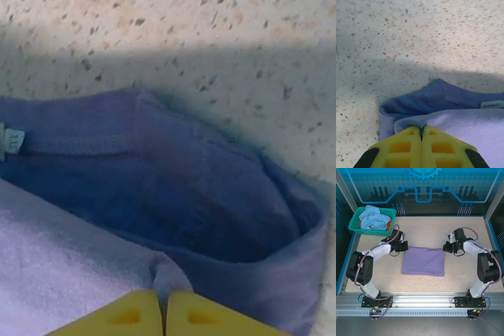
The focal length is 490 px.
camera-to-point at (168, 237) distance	17 cm
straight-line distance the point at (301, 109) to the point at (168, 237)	6 cm
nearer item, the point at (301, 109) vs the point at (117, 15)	the point at (301, 109)
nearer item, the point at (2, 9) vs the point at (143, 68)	the point at (143, 68)
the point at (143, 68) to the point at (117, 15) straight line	2 cm
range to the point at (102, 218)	18 cm
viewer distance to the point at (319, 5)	13 cm
